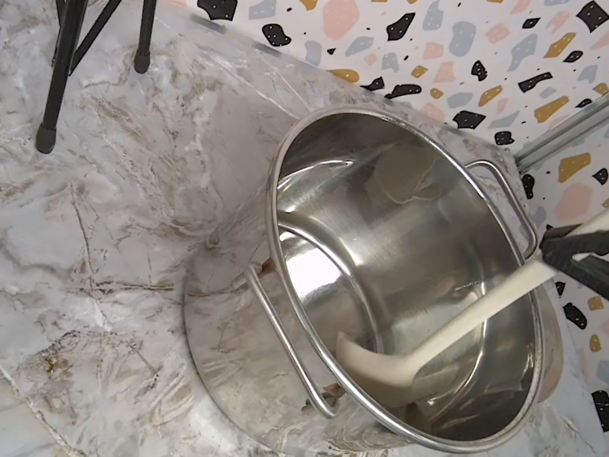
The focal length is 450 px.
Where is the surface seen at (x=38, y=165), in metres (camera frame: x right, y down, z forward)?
(-0.250, -0.059, 0.386)

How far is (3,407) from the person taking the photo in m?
0.281

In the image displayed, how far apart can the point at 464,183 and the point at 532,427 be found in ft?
1.215

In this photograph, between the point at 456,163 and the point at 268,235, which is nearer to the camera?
the point at 268,235

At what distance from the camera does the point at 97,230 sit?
396 millimetres

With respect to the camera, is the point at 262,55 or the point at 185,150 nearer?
the point at 185,150

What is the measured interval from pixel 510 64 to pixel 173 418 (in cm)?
74.5

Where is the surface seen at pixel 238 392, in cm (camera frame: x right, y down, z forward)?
(-5.5, 12.8, 36.5)

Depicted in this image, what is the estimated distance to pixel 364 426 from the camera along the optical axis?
31.1 cm

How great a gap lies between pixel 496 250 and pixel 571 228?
0.107 m

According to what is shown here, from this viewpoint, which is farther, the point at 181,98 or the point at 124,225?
the point at 181,98

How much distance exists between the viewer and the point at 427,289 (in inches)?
20.60

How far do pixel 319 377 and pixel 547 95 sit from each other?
78.1 cm

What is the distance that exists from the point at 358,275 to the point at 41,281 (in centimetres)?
36.3

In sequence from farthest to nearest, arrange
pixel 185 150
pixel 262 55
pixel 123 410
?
pixel 262 55 > pixel 185 150 > pixel 123 410

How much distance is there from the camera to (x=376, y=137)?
457 mm

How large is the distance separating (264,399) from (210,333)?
2.66 inches

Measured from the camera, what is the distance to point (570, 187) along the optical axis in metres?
0.972

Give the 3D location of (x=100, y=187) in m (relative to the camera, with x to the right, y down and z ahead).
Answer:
(-0.201, -0.040, 0.419)

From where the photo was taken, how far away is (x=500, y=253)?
1.549 feet

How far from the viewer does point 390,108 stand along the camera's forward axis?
0.844 metres

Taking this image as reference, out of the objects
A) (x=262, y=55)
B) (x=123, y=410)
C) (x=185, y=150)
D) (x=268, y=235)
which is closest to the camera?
(x=268, y=235)

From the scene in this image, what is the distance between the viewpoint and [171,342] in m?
0.395
